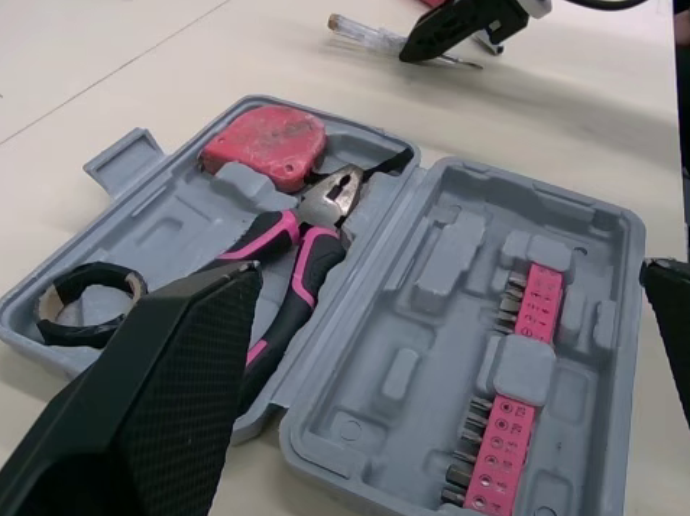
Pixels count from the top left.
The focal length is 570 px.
Input: Teleop here, how wide is the pink bit strip located at (501, 457) so I can set the jaws?
Output: roughly 1.7 cm
Input: I need the length of the pink bit strip located at (501, 457).
Output: roughly 4.4 cm
